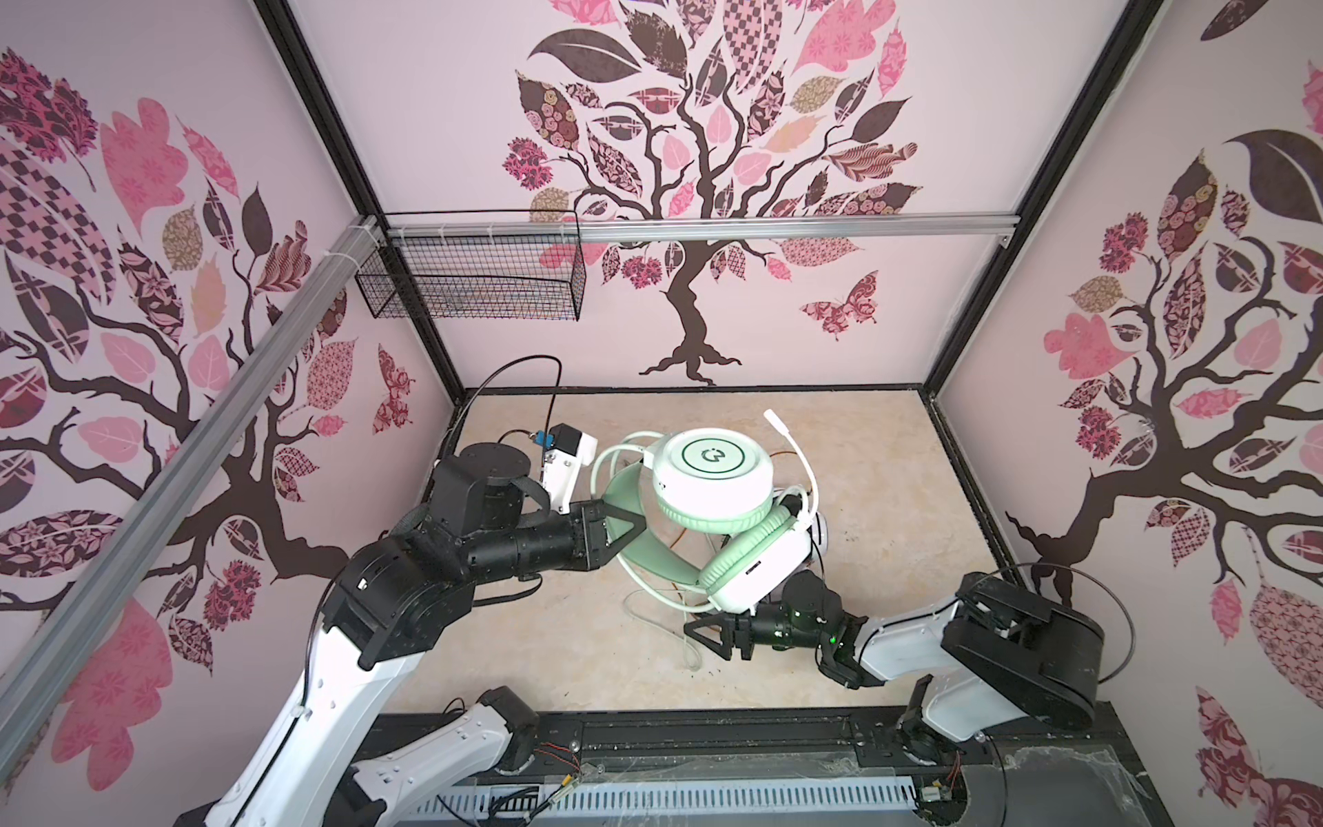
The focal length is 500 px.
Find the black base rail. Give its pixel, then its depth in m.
(750, 746), 0.770 m
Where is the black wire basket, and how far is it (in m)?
(546, 280), 0.825 m
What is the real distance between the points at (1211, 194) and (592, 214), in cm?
89.2
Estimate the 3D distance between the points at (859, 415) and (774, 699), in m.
0.67
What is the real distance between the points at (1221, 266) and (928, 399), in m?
0.66
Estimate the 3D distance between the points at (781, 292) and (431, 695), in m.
0.99
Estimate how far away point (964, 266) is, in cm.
104.9
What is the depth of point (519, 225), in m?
0.92
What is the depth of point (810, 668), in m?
0.83
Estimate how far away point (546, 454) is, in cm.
50.2
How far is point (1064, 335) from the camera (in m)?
0.86
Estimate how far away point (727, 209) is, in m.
0.94
